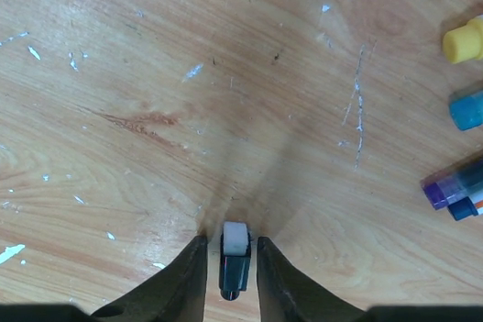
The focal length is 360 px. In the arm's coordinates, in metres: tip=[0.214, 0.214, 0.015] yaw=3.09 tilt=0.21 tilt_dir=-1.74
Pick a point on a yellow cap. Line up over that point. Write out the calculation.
Yellow cap: at (466, 43)
Going straight down, the gripper lands at: (219, 244)
Offset right in the picture: about 0.068 m
Offset up in the picture: about 0.082 m
Picture right, in the arm's axes = (cos(yaw), sin(yaw)) = (cos(3.09), sin(3.09)) = (-0.999, 0.052)
Picture up, in the arm's axes = (-sin(yaw), cos(yaw)) = (-0.052, -0.999)
Move = offset right * picture right + offset up * picture up = 0.068 * (-0.999, 0.052) + 0.082 * (-0.052, -0.999) = (-0.072, -0.078) m
Goal = tip + move = (0.214, 0.214) + (-0.072, -0.078) = (0.142, 0.136) m
Length of the move = sqrt((-0.072)^2 + (-0.078)^2) = 0.106 m
Lined up to begin with (within 0.02 m)? 0.106 >= 0.02, so no
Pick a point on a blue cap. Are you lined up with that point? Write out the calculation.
Blue cap: at (462, 208)
Going straight down, the gripper lands at: (219, 244)
Offset right in the picture: about 0.090 m
Offset up in the picture: about 0.024 m
Picture right, in the arm's axes = (cos(yaw), sin(yaw)) = (cos(3.09), sin(3.09)) = (-0.999, 0.052)
Picture up, in the arm's axes = (-sin(yaw), cos(yaw)) = (-0.052, -0.999)
Move = offset right * picture right + offset up * picture up = 0.090 * (-0.999, 0.052) + 0.024 * (-0.052, -0.999) = (-0.091, -0.019) m
Goal = tip + move = (0.214, 0.214) + (-0.091, -0.019) = (0.123, 0.195) m
Length of the move = sqrt((-0.091)^2 + (-0.019)^2) = 0.093 m
Lined up (within 0.02 m)? 0.093 >= 0.02, so no
